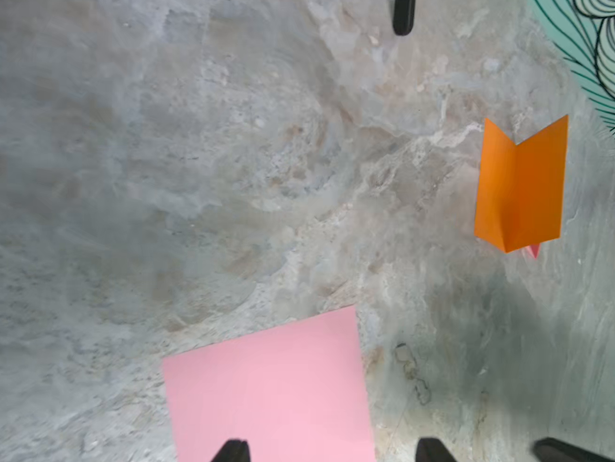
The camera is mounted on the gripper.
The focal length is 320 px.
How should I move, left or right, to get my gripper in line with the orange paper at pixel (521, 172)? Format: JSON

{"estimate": "right"}

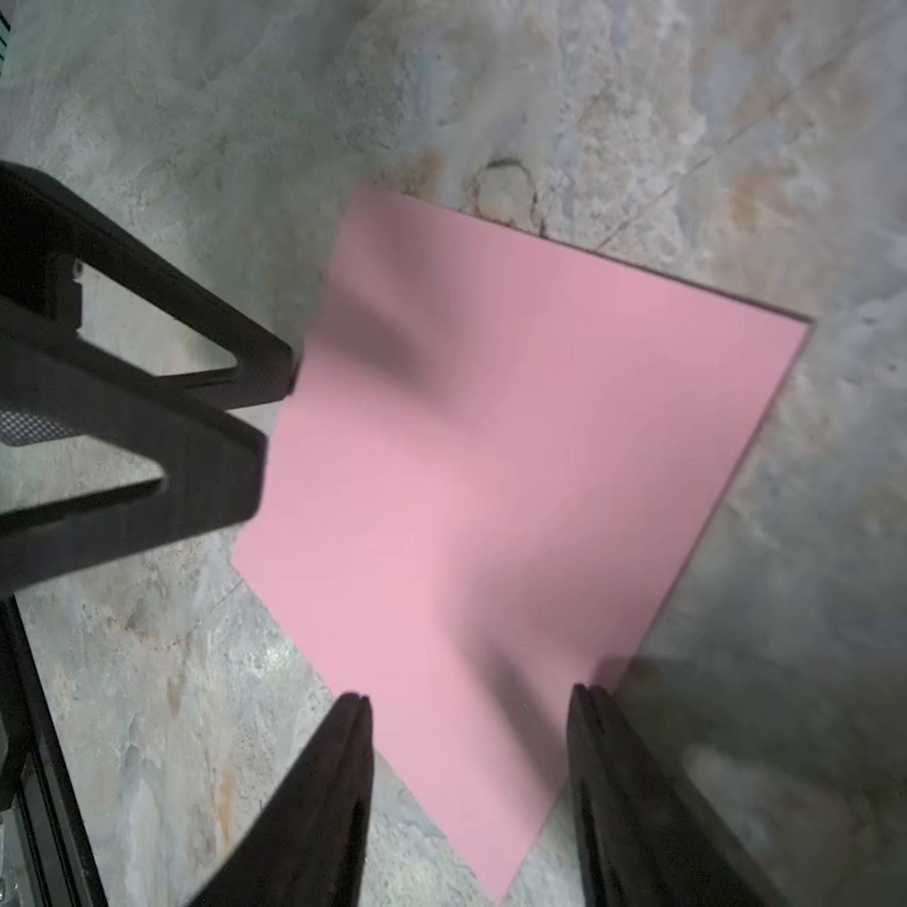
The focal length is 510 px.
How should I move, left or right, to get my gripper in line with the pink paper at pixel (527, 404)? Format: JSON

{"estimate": "right"}

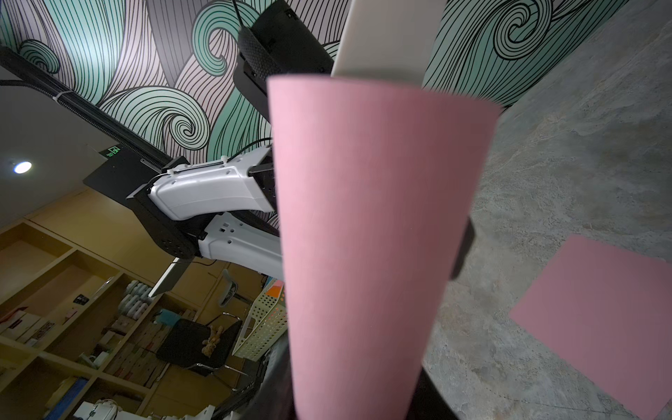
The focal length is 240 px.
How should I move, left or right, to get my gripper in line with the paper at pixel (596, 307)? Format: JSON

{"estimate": "right"}

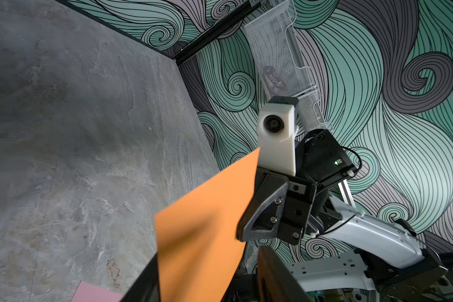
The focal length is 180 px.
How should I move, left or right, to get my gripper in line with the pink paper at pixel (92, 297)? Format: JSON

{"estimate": "left"}

